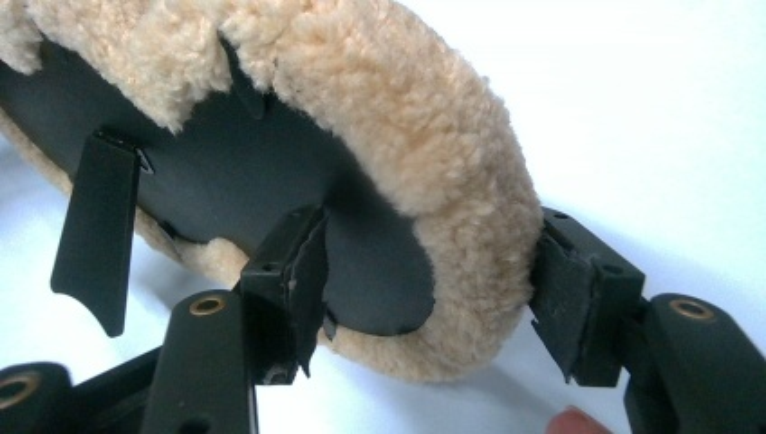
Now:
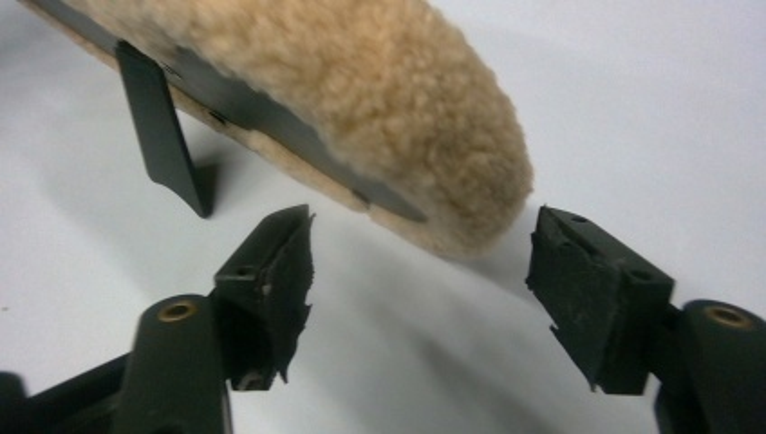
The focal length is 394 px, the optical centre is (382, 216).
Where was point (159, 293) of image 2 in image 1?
hidden
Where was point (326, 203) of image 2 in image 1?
hidden
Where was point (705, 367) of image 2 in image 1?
on the gripper
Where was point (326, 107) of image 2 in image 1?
moved
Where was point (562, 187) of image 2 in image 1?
hidden
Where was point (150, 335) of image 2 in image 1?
on the gripper
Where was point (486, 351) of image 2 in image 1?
out of view
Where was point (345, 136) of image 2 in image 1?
moved
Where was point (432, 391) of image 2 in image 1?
out of view
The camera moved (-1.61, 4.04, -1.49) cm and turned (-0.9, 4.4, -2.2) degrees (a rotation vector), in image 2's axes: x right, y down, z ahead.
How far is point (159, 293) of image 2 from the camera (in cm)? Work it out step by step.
In image 1: hidden, so can't triangulate
Depth ≈ 17.4 cm
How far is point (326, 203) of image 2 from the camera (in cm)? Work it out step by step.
In image 1: hidden, so can't triangulate
Depth ≈ 18.7 cm
